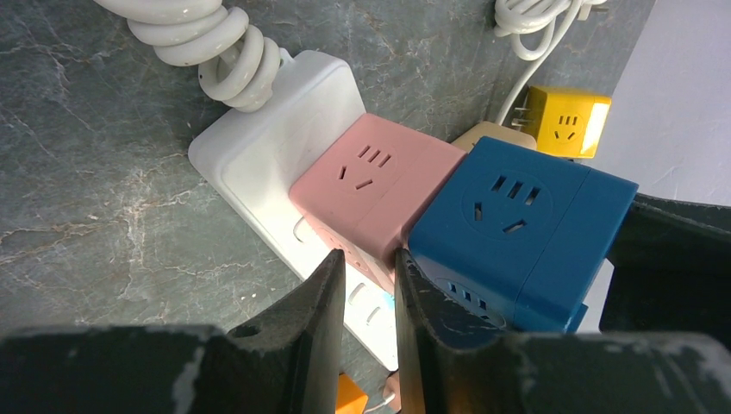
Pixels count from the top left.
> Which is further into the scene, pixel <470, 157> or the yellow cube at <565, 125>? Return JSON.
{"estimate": "yellow cube at <565, 125>"}
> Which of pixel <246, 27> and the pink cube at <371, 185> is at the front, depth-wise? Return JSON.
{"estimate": "pixel <246, 27>"}
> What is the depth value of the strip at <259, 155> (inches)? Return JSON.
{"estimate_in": 6.0}
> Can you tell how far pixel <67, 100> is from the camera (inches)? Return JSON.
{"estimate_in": 4.8}
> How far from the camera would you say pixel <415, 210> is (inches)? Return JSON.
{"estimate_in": 5.7}
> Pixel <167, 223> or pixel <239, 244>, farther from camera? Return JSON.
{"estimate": "pixel <239, 244>"}
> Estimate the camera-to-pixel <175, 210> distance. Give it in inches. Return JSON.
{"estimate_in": 6.6}
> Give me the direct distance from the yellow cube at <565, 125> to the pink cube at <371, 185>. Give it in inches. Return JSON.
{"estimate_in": 10.7}
